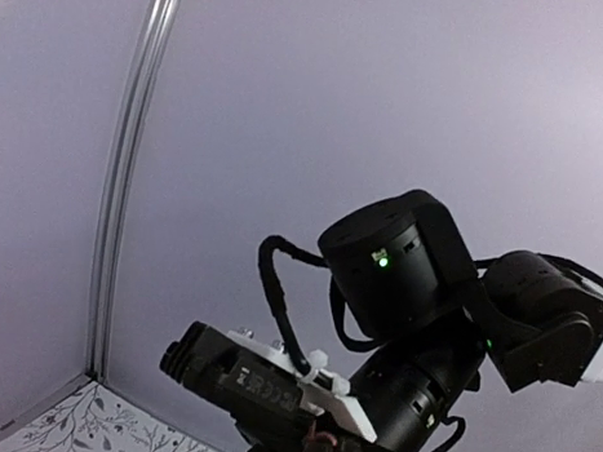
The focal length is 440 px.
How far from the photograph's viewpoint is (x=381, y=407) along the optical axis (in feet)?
0.670

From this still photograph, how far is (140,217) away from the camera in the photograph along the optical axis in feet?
2.153

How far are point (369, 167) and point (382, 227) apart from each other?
0.353 meters

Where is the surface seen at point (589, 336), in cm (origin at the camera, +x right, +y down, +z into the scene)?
(15.3, 5.9, 19.6)

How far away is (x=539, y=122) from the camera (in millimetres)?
483

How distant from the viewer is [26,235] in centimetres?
50.5

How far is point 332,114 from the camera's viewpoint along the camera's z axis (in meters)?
0.552

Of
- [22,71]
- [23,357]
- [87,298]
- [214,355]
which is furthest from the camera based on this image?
[87,298]

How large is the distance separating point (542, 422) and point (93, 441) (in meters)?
0.667

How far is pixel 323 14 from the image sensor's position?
1.754 ft

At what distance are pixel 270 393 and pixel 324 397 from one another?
0.097ft

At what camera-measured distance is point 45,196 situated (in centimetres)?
52.0

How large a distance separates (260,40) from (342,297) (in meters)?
0.440

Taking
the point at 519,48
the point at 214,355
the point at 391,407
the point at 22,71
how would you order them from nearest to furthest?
the point at 214,355
the point at 391,407
the point at 22,71
the point at 519,48

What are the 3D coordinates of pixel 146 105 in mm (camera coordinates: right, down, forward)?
(-234, -181, 619)

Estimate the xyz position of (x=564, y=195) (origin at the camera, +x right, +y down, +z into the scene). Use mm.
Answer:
(332, -40, 487)

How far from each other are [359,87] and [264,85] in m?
0.129

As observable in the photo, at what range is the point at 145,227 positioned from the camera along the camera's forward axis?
65.7 centimetres

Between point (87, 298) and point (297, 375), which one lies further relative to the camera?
point (87, 298)

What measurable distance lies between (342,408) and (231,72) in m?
0.511

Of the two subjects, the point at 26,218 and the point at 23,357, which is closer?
the point at 26,218

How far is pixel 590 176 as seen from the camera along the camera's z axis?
473mm
